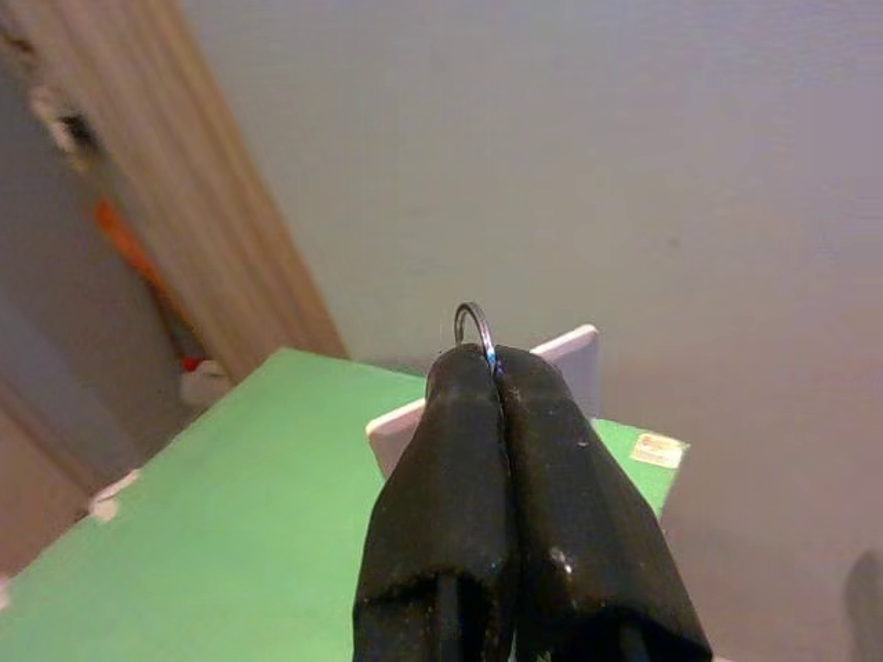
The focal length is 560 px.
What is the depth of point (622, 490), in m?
0.063
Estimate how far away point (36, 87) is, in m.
0.794
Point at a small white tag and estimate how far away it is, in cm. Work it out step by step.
Location: (654, 448)
Opposite edges: (636, 444), (681, 456)
Span in the image = √((681 − 636)² + (456 − 444)²) = 47 px
Actual span ≈ 3.2 cm
Distance = focal length × actual span ÷ span in the image = 560 × 3.2 ÷ 47 = 38.1 cm
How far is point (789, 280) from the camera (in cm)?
37.1
